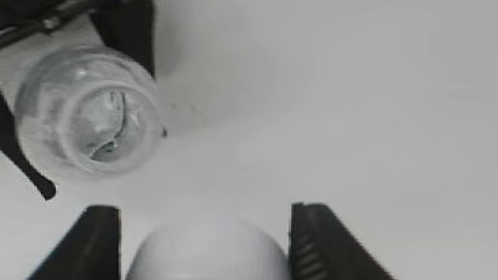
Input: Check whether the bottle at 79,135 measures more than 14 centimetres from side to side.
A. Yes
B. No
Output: B
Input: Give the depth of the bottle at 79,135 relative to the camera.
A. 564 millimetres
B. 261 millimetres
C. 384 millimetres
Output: B
